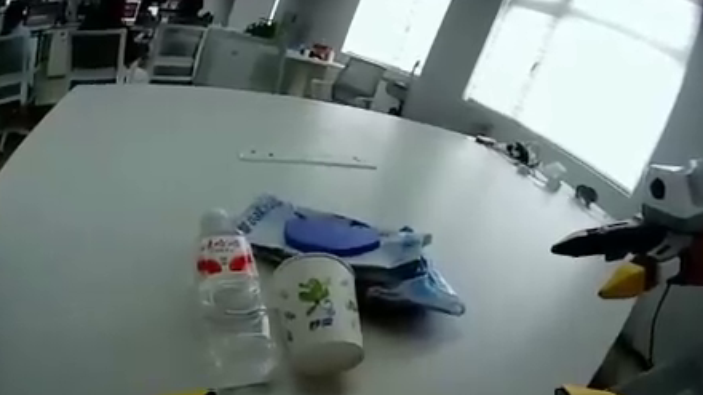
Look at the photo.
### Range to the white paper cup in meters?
0.240

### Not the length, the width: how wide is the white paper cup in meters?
0.058

